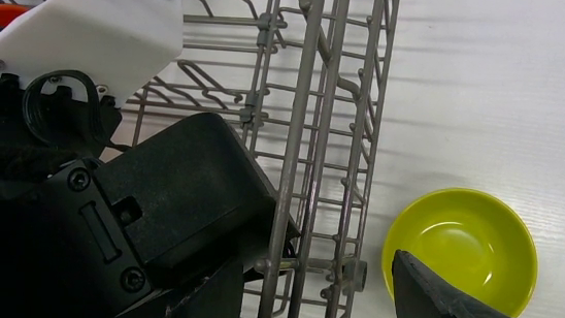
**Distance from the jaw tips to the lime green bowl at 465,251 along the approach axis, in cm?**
11.2 cm

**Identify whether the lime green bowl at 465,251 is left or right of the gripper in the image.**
right

